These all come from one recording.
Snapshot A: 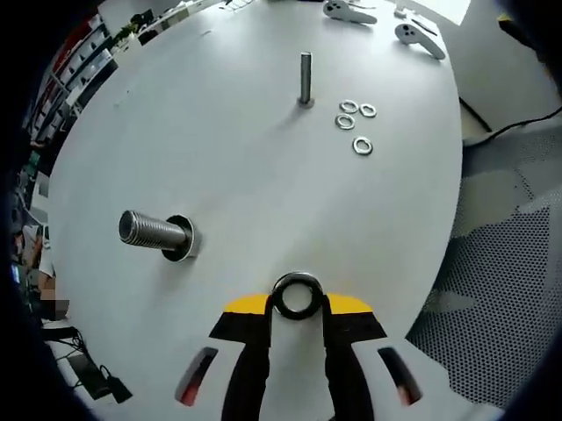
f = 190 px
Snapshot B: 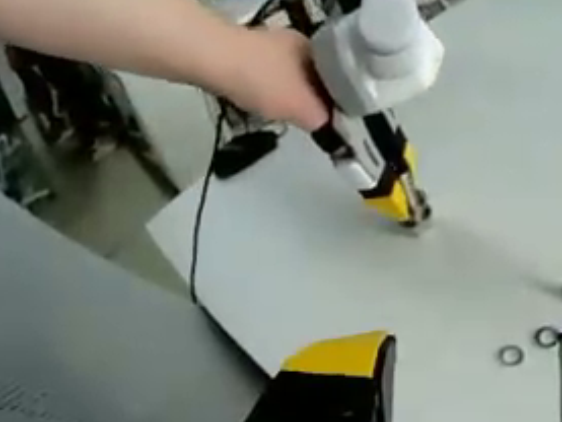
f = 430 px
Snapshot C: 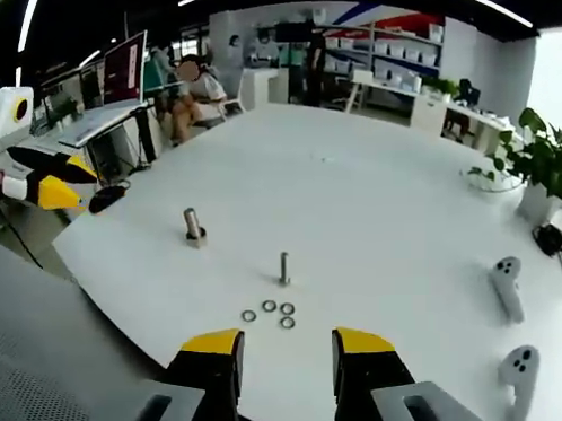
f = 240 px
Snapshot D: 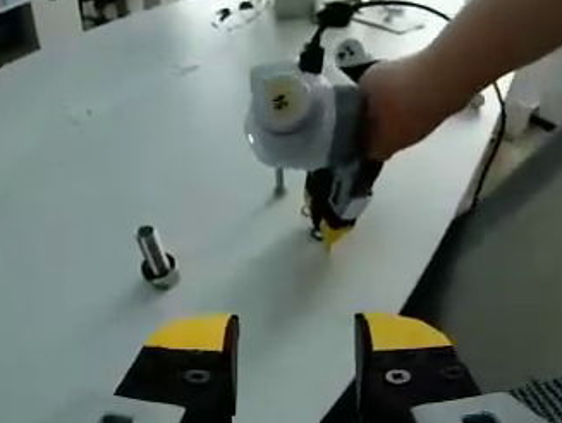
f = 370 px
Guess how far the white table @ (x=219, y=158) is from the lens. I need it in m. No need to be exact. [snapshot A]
about 0.15 metres
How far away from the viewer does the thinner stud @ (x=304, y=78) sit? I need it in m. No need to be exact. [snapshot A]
about 0.13 metres
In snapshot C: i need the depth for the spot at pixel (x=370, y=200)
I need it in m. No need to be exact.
about 0.47 metres
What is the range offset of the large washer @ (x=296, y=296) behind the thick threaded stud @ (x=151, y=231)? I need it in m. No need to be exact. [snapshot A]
about 0.04 metres
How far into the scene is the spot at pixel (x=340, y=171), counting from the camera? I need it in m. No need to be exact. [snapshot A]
about 0.14 metres
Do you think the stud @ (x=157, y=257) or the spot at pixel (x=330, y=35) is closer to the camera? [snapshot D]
the stud @ (x=157, y=257)
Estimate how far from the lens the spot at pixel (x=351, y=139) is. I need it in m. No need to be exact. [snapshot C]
about 0.76 metres
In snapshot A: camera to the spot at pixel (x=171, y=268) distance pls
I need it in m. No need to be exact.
about 0.12 metres
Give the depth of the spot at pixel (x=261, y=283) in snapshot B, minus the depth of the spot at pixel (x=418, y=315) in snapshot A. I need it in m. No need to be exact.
0.31 metres
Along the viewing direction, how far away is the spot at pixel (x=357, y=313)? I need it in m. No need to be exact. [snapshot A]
about 0.08 metres
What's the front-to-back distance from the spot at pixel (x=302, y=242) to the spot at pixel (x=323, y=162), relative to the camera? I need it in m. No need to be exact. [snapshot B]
about 0.10 metres
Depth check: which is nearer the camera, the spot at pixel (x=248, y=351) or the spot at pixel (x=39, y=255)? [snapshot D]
the spot at pixel (x=248, y=351)
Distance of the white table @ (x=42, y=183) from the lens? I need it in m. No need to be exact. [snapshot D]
about 0.43 metres
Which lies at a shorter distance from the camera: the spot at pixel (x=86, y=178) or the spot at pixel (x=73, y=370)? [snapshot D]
the spot at pixel (x=73, y=370)
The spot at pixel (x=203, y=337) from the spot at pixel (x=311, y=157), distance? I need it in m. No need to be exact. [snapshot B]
about 0.28 metres
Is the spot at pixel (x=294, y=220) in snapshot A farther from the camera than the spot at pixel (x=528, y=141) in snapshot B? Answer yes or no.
no
